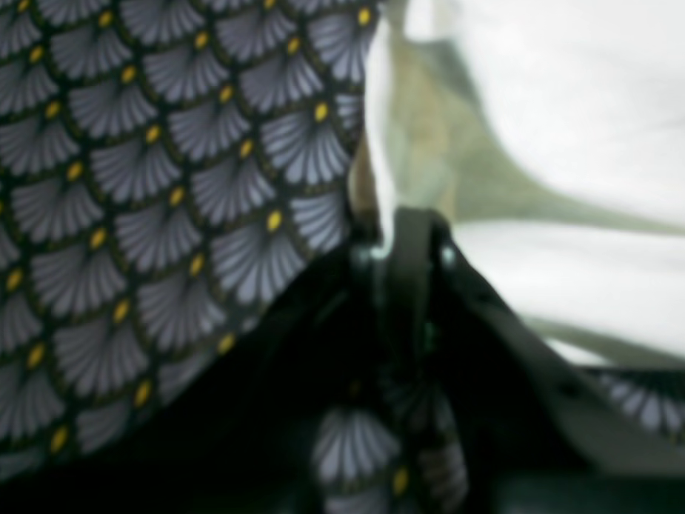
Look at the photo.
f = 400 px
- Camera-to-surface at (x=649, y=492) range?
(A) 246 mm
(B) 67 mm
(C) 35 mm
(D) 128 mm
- C
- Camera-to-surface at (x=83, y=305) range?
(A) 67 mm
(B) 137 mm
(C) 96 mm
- B
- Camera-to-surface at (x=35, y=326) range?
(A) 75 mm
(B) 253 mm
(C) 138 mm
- C
